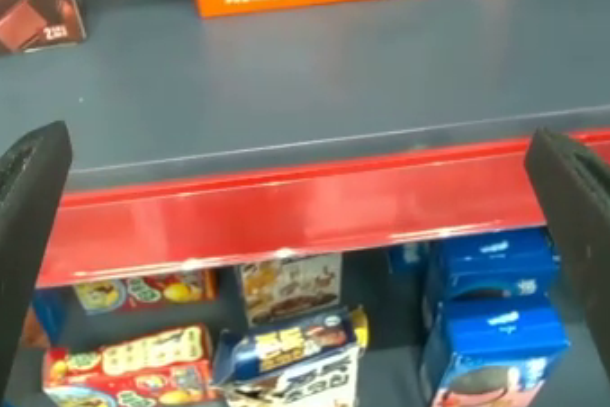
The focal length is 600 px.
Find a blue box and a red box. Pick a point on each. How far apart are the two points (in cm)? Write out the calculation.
Blue box: at (497, 341), depth ~ 50.7 cm
Red box: at (141, 375), depth ~ 54.1 cm
Gap in the image plane ~ 31.0 cm
Depth gap = 54.1 - 50.7 = 3.4 cm
Total distance = sqrt(gap in the image plane**2 + depth gap**2) = sqrt(31.0**2 + 3.4**2) = 31.2 cm
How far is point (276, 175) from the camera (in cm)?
24.5
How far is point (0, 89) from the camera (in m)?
0.290
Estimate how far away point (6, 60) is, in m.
0.306
